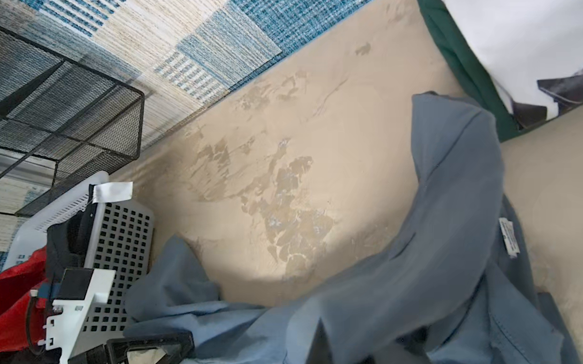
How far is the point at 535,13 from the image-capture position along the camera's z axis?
0.750 ft

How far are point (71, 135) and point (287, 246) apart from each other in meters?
0.531

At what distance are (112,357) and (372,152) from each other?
308 mm

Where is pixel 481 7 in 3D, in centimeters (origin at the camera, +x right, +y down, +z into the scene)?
(17.0, -14.6, 25.6)

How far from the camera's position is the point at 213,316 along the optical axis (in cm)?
37.7

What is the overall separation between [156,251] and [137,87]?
0.890 ft

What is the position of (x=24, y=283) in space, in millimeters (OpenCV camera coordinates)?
(-344, 122, 488)

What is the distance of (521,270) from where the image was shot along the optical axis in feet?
0.729

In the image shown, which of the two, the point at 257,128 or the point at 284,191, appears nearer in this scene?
the point at 284,191

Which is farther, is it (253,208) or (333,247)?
(253,208)

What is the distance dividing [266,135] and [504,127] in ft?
1.051

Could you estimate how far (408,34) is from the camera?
0.361 meters

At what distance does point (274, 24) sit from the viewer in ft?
1.613

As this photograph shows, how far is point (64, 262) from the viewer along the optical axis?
46.9cm

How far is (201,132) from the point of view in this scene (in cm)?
60.2

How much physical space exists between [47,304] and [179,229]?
0.171 metres

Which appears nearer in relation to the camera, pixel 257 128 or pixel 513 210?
pixel 513 210

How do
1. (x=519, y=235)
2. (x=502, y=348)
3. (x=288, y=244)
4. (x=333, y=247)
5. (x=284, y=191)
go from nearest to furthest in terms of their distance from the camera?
(x=502, y=348)
(x=519, y=235)
(x=333, y=247)
(x=288, y=244)
(x=284, y=191)

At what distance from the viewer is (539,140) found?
24.4 cm

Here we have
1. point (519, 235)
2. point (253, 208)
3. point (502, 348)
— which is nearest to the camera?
point (502, 348)

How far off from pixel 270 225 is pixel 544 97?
32.2 cm

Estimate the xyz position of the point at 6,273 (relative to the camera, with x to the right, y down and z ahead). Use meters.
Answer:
(-0.357, 0.105, 0.477)

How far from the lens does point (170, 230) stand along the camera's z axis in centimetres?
57.4
